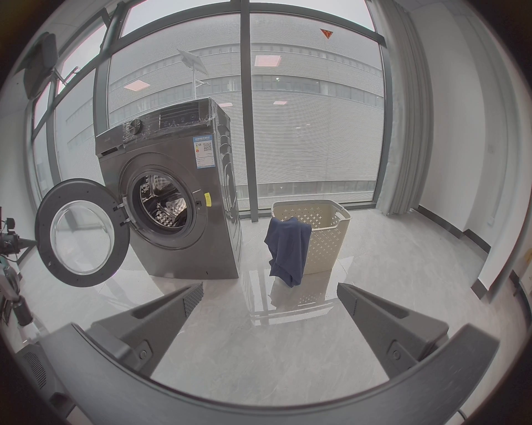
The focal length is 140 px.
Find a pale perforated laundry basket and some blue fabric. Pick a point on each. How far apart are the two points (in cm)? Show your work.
Pale perforated laundry basket: pixel (327, 217), depth ~ 84.0 cm
Blue fabric: pixel (287, 239), depth ~ 57.4 cm
Gap across the image ~ 30.2 cm
Depth gap = 84.0 - 57.4 = 26.6 cm
Total distance = sqrt(gap across the image**2 + depth gap**2) = sqrt(30.2**2 + 26.6**2) = 40.2 cm
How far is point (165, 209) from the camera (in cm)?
81.5
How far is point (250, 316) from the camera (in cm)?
55.2
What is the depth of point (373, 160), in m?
1.338
